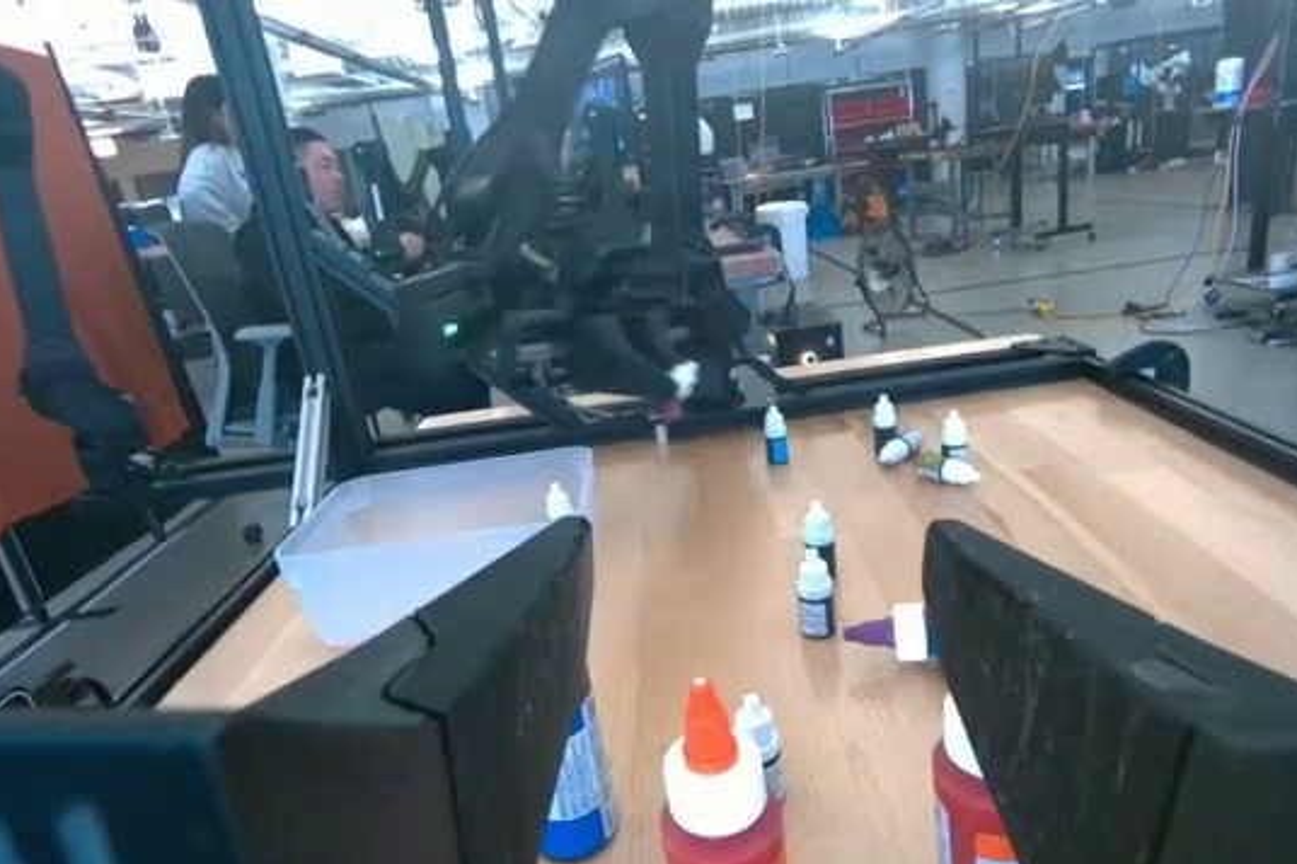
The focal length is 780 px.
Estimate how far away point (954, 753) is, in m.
0.213
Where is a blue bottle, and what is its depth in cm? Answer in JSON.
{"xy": [579, 824], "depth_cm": 29.7}
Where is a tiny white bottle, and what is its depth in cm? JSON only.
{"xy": [816, 589], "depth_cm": 41.0}
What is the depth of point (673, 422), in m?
0.765
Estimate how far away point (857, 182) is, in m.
4.594
